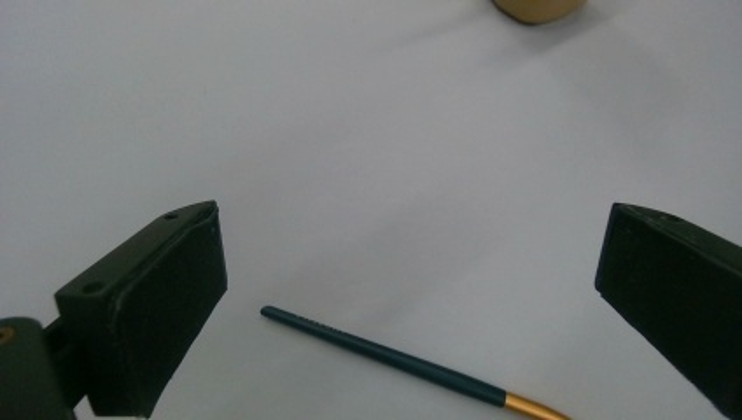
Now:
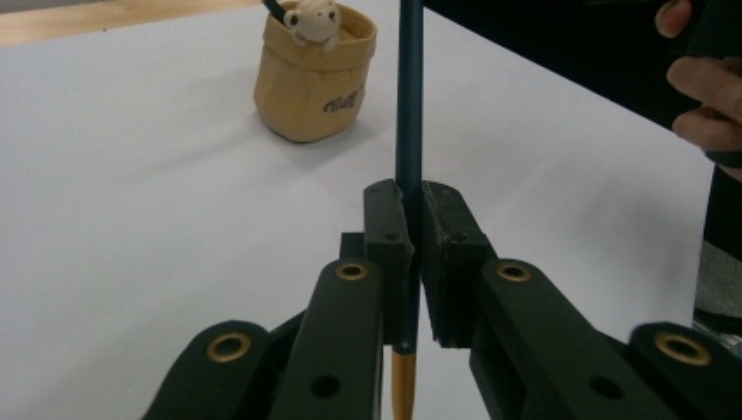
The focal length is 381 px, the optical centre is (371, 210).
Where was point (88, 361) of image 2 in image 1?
[381, 193]
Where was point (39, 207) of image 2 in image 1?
[320, 68]
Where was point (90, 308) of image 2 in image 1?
[374, 154]
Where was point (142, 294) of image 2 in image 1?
[410, 149]
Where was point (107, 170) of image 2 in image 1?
[363, 40]
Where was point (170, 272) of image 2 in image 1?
[429, 133]
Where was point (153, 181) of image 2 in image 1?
[401, 52]
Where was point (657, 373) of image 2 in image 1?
on the gripper
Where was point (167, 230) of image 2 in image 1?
[420, 97]
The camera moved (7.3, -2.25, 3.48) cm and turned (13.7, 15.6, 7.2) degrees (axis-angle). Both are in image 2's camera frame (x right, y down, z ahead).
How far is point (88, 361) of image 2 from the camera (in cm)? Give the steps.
Match in image 1: (381, 193)
Lens distortion: small
Without the rotation = (381, 193) rotated by (-13.7, -15.6, -7.2) degrees = (278, 292)
Parallax in x = 278 − 88 = 190 px
Pixels from centre = 278 − 371 = -93 px
Depth = (focal length × move right − pixels from centre × move ahead) / parallax = (381 × 7.3 − (-93) × 3.48) / 190 = (2781.3 − (-323.64)) / 190 = 3104.94 / 190 = 16.3 cm
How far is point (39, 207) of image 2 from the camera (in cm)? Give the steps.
Match in image 1: (320, 68)
Lens distortion: small
Without the rotation = (320, 68) rotated by (-13.7, -15.6, -7.2) degrees = (201, 172)
Parallax in x = 201 − 39 = 162 px
Pixels from centre = 201 − 371 = -170 px
Depth = (focal length × move right − pixels from centre × move ahead) / parallax = (381 × 7.3 − (-170) × 3.48) / 162 = (2781.3 − (-591.6)) / 162 = 3372.9 / 162 = 20.8 cm
